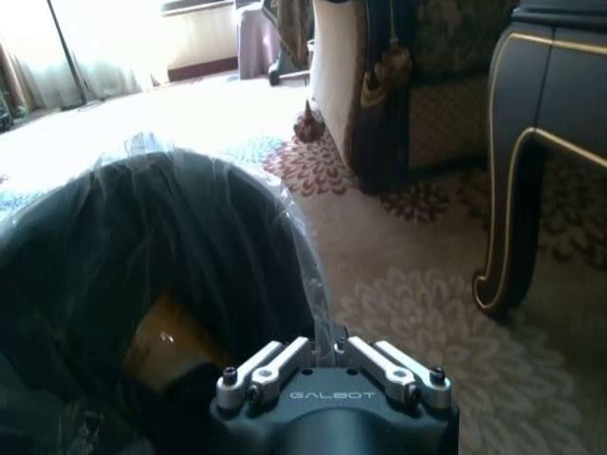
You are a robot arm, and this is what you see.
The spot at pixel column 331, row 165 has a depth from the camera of 127.7 centimetres.
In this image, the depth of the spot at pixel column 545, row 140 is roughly 46.1 centimetres.
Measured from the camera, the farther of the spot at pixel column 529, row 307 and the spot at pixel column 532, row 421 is the spot at pixel column 529, row 307.
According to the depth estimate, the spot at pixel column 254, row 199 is 22.4 centimetres from the camera.
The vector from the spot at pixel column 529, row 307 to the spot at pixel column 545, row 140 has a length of 32.6 centimetres.
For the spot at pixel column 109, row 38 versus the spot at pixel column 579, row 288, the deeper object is the spot at pixel column 109, row 38.
